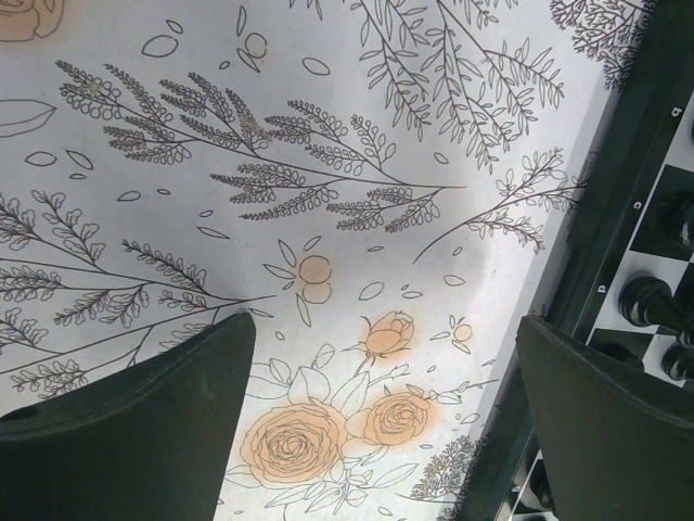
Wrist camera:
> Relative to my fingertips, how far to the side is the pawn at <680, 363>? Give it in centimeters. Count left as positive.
-12.3
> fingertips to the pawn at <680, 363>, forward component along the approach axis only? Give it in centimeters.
1.2
